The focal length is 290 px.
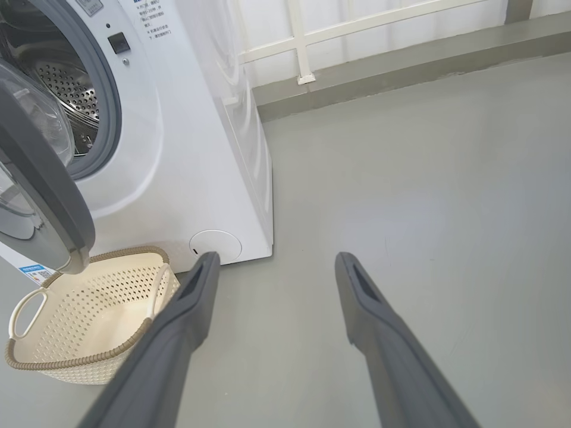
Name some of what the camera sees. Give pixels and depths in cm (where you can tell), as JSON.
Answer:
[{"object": "white railing", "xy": [300, 41], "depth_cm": 107.9}, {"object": "basket", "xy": [84, 356]}, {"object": "door", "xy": [6, 130]}, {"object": "machine", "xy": [197, 148], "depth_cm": 44.0}]

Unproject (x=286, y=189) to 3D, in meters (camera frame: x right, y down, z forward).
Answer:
(0.003, -0.066, 0.819)

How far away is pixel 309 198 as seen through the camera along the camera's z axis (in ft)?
2.506

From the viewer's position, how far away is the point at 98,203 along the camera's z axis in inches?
20.19

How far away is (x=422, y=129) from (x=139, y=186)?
795 mm

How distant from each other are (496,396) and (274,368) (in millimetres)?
291

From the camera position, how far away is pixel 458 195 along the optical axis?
0.646 m

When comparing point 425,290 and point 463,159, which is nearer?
point 425,290

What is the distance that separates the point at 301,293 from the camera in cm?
54.8

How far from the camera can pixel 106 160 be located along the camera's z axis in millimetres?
464

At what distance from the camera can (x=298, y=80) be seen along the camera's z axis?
117.0 cm

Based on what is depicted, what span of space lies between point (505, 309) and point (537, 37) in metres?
1.153

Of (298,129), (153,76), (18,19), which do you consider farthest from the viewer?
(298,129)

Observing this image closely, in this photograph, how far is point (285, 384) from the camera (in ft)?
1.413

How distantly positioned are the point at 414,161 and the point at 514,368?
1.703ft

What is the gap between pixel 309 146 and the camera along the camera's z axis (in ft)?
3.209

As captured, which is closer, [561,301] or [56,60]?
[561,301]

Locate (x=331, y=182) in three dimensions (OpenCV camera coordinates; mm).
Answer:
(122, -83, 798)
